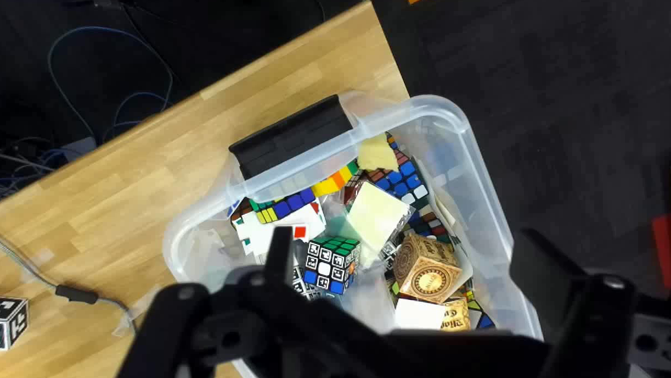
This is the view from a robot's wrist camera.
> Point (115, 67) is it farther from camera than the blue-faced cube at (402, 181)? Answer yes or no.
yes
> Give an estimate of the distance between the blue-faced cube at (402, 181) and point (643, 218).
About 1.64 m.
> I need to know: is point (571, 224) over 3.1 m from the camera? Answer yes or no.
no
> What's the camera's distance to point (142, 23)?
It's roughly 1.19 m from the lens.
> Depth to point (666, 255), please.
Somewhere near 1.78 m.
